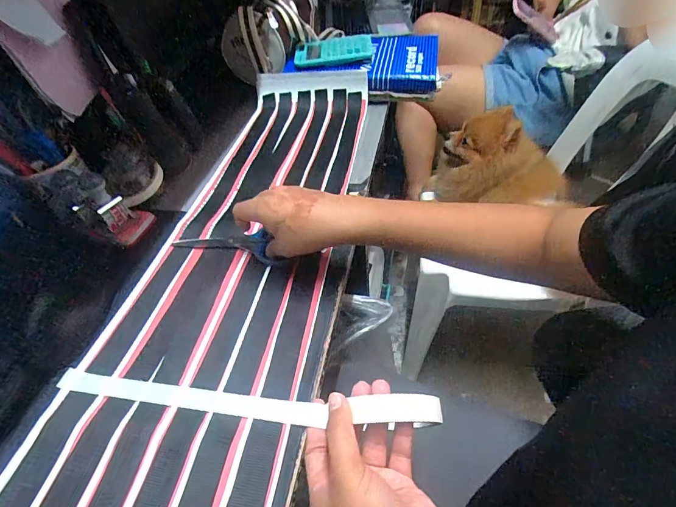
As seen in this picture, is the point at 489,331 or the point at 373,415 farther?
the point at 489,331

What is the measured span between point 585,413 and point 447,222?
202 millimetres

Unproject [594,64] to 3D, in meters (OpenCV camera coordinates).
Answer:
(0.596, -0.439, 0.870)

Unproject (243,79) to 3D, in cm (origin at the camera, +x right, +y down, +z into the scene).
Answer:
(-18.1, -33.3, 71.7)

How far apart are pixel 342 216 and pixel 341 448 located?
0.648ft

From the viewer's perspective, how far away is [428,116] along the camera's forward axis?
111.6 centimetres

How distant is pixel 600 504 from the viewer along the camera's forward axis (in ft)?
0.949

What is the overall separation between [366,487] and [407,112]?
106.2 centimetres

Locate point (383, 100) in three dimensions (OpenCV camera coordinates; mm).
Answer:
(87, -291, 712)

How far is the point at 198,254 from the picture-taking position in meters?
0.462

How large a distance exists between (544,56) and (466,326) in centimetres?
79.4

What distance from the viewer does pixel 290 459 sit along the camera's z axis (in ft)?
0.963

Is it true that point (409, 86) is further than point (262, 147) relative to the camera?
No

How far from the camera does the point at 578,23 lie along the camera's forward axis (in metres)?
1.014

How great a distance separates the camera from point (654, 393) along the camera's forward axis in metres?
0.296

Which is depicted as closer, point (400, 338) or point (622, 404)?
point (622, 404)

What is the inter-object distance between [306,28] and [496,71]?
641mm

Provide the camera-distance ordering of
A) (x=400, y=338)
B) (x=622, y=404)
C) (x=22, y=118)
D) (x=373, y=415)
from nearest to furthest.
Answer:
1. (x=373, y=415)
2. (x=622, y=404)
3. (x=22, y=118)
4. (x=400, y=338)

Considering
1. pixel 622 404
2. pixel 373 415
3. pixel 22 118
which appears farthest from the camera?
pixel 22 118

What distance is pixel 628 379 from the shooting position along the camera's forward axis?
1.011 feet

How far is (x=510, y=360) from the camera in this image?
0.767 metres

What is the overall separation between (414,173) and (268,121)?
28.77 inches

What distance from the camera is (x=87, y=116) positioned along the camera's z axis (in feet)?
1.557
